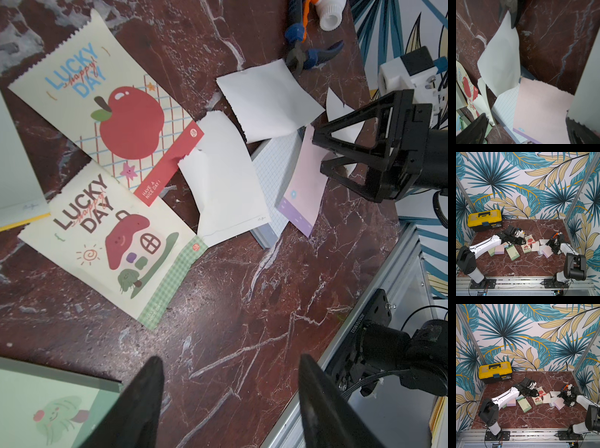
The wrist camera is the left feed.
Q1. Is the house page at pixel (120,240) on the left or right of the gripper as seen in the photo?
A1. left

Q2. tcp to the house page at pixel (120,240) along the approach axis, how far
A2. 0.124 m

